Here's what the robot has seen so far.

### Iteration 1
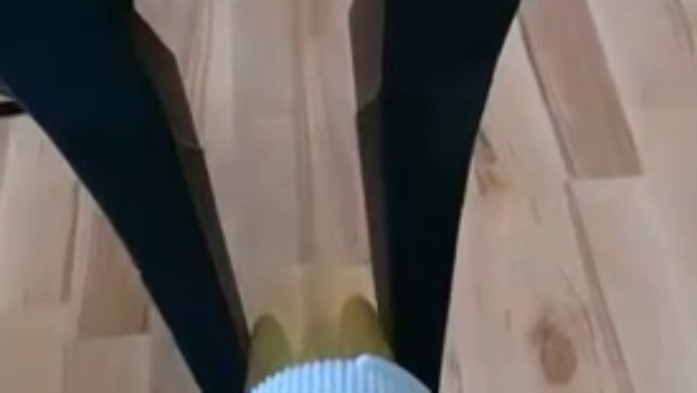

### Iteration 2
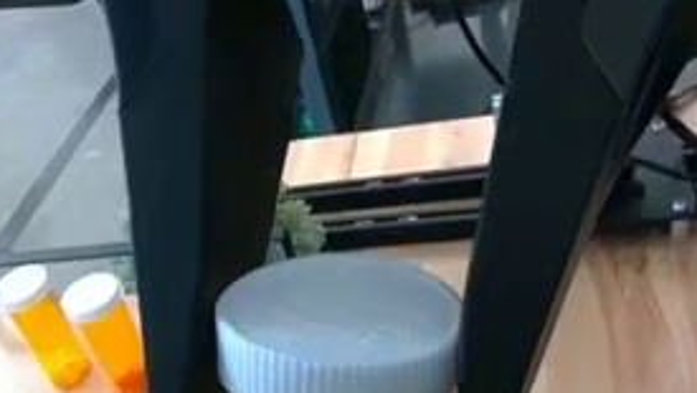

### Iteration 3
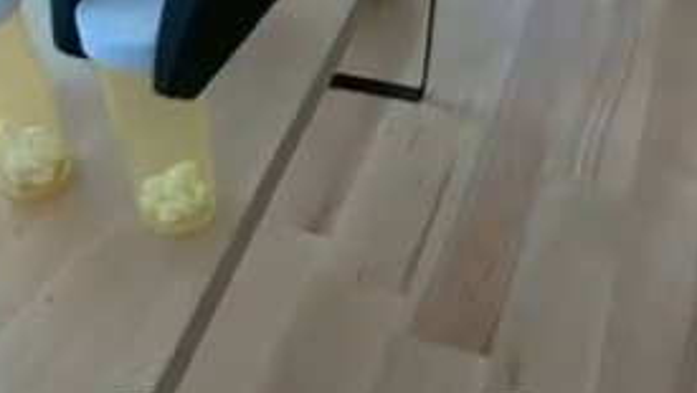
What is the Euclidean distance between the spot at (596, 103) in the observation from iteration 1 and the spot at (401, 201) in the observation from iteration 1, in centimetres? Roughly 38.8 centimeters in a straight line.

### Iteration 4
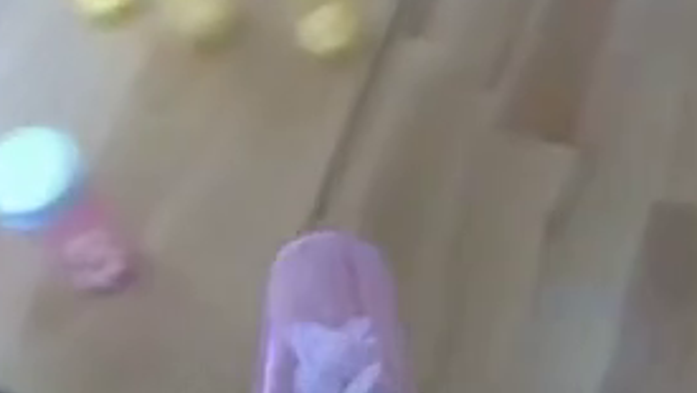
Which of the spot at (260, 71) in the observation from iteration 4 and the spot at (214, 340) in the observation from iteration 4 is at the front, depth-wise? Looks like the spot at (214, 340) in the observation from iteration 4.

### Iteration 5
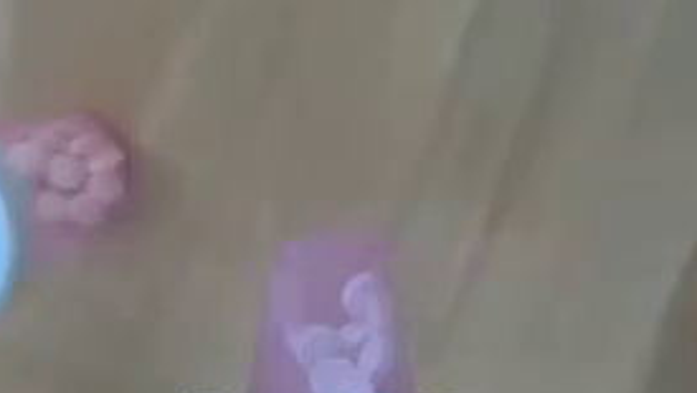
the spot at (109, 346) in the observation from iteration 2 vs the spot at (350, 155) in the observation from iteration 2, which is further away The spot at (350, 155) in the observation from iteration 2 is the farther one.

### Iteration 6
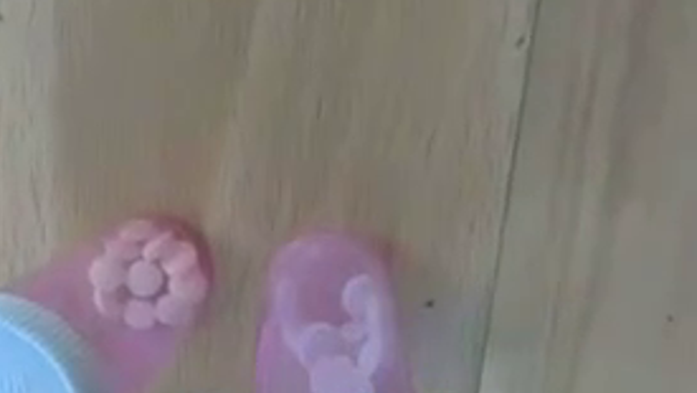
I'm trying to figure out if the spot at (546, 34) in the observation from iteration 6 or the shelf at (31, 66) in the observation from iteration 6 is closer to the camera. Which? Should be the shelf at (31, 66) in the observation from iteration 6.
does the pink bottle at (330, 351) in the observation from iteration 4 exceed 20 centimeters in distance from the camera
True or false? False
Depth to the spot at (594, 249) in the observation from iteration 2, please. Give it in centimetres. Close to 61.7 centimeters.
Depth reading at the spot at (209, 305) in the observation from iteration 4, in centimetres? It's roughly 25.3 centimeters from the lens.
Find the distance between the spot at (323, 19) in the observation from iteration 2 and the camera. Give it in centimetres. It's 184.4 centimeters away.
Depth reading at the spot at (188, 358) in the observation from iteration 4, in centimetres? It's 24.5 centimeters away.
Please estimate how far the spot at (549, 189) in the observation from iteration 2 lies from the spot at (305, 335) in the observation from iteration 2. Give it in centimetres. About 2.8 centimeters apart.
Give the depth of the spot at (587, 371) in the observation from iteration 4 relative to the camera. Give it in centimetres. The camera is 38.2 centimeters from the spot at (587, 371) in the observation from iteration 4.
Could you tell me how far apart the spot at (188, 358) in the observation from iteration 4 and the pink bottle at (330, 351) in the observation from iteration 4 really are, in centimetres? Close to 15.7 centimeters.
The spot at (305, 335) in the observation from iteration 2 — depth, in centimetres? Close to 8.5 centimeters.
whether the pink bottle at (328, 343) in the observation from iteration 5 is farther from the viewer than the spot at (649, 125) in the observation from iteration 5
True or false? False
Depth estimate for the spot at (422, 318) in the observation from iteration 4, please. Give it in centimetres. I'd say 40.0 centimeters.
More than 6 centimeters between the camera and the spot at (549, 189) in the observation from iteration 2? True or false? True
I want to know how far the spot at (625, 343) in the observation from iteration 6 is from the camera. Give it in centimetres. It's roughly 29.3 centimeters from the lens.
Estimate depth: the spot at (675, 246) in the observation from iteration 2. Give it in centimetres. It's about 60.1 centimeters away.
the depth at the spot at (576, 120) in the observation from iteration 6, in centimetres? It's roughly 28.0 centimeters from the lens.
